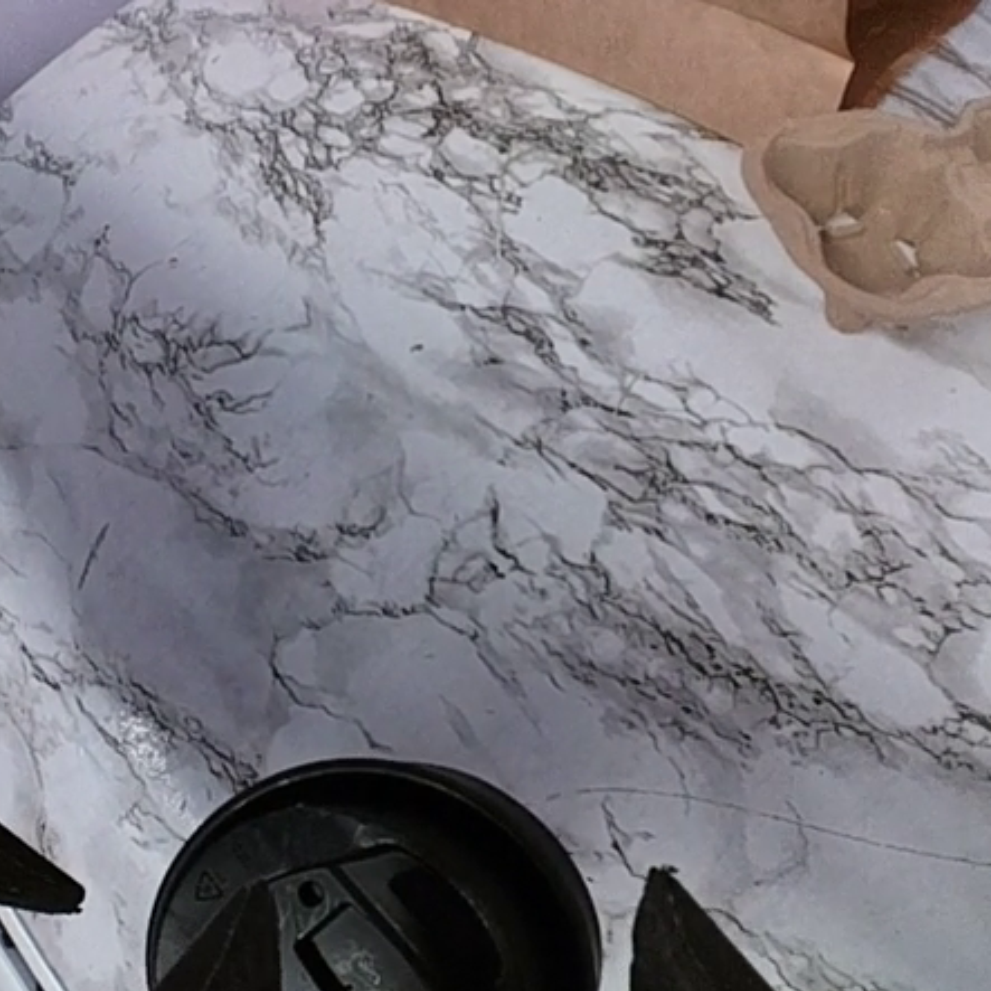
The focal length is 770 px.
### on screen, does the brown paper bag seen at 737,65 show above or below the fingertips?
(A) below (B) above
(B) above

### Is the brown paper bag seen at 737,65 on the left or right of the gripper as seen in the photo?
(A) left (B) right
(B) right

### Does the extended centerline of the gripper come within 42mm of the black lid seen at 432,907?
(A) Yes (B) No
(A) Yes

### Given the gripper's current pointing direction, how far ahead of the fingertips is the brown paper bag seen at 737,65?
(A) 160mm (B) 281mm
(B) 281mm

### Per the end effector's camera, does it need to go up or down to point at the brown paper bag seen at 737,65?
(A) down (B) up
(B) up

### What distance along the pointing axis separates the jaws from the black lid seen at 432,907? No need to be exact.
18mm

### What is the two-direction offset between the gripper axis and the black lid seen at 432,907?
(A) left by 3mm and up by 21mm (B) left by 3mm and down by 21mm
(B) left by 3mm and down by 21mm

